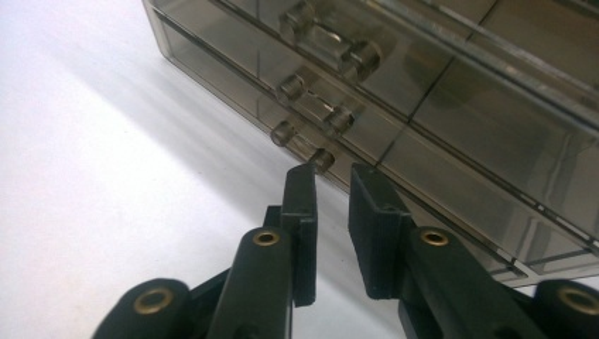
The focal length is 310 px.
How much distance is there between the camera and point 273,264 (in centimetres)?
6.2

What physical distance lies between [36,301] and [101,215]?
1.65 inches

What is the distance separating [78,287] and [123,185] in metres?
0.050

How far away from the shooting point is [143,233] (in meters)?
0.149

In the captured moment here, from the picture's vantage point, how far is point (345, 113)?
4.93 inches

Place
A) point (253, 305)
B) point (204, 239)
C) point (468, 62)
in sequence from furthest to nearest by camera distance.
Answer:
point (204, 239)
point (468, 62)
point (253, 305)

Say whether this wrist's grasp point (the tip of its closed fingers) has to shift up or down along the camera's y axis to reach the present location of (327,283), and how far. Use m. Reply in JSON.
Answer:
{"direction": "down", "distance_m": 0.049}

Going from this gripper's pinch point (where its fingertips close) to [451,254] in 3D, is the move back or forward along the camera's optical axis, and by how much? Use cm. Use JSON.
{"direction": "back", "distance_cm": 5.5}

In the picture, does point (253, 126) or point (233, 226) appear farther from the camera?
point (253, 126)

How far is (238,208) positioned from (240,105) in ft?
0.203

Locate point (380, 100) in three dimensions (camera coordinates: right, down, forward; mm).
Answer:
(30, -25, 112)

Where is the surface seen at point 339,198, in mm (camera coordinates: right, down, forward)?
(22, 16, 169)

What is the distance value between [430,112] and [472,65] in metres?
0.021

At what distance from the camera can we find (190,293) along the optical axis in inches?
2.41

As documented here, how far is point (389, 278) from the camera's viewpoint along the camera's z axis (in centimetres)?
7.1

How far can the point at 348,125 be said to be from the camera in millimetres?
126

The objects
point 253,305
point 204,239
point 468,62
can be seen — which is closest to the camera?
point 253,305

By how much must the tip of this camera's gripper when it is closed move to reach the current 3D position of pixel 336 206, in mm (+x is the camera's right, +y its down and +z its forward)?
(12, 14, 54)

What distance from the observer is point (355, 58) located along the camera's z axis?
0.096 metres

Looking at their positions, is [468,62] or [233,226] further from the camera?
[233,226]

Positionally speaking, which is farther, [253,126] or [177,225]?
[253,126]

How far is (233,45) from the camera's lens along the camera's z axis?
14.4 cm

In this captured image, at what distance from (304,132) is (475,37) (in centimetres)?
8.8

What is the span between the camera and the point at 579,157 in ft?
0.271

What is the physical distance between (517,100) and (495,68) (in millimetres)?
11

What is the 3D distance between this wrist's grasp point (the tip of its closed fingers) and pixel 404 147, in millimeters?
37

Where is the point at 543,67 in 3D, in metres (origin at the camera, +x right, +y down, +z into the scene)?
(0.062, -0.026, 0.078)
